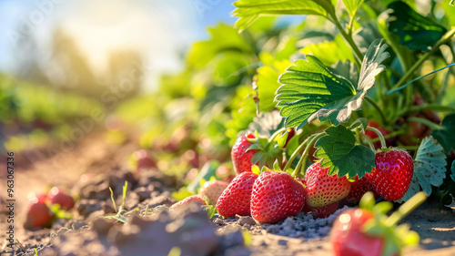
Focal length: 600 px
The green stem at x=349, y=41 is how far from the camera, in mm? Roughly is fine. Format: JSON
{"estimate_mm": 435}
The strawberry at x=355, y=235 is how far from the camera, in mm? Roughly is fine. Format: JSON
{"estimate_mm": 299}
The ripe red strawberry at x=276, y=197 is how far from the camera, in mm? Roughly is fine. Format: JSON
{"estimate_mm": 374}
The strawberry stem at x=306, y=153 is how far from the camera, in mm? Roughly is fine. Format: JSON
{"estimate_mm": 410}
